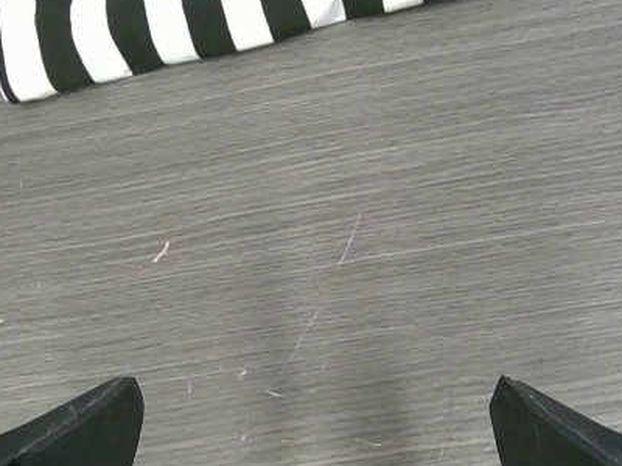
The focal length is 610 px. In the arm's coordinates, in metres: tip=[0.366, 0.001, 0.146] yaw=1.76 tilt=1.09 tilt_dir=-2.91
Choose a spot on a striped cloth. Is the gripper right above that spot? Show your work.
Striped cloth: pixel (94, 10)
Where the gripper would land: (345, 419)
Offset right in the image ≈ -0.121 m
Offset up in the image ≈ 0.201 m
Image right, in the arm's axes = (cos(yaw), sin(yaw)) = (cos(1.76), sin(1.76)) = (-0.188, 0.982)
Image up, in the arm's axes = (-sin(yaw), cos(yaw)) = (-0.982, -0.188)
Move = offset right · image right + offset up · image up = -0.121 · (-0.188, 0.982) + 0.201 · (-0.982, -0.188) = (-0.175, -0.157) m
Target = tip + move = (0.366, 0.001) + (-0.175, -0.157) = (0.191, -0.156) m
Length of the move = √((-0.175)² + (-0.157)²) = 0.235 m
Lined up (within 0.02 m)? 0.235 ≥ 0.02, so no
